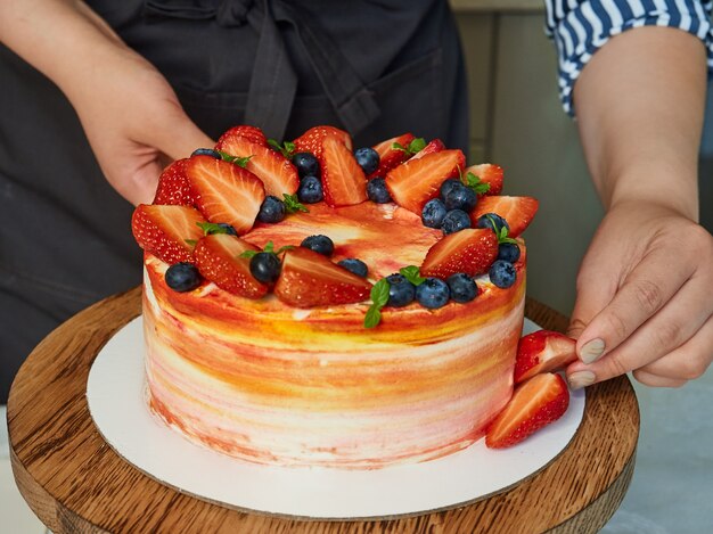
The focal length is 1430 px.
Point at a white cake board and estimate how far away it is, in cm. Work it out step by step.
Location: (302, 484)
Endpoints: (97, 426), (551, 460)
Size in the image = sqrt((551 - 97)^2 + (460 - 426)^2) = 455 px
Real size: about 22.1 cm
Distance from the camera = focal length * real size / size in the image = 1430 * 22.1 / 455 = 69.5 cm
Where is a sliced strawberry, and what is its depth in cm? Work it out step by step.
Location: (317, 281)
Endpoints: (280, 273), (369, 292)
Size in the image = sqrt((369 - 280)^2 + (292 - 273)^2) = 91 px
Real size: about 4.2 cm
Distance from the camera = focal length * real size / size in the image = 1430 * 4.2 / 91 = 66.0 cm
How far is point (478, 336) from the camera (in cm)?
70.2
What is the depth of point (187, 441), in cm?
72.0
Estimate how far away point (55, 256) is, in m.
1.001
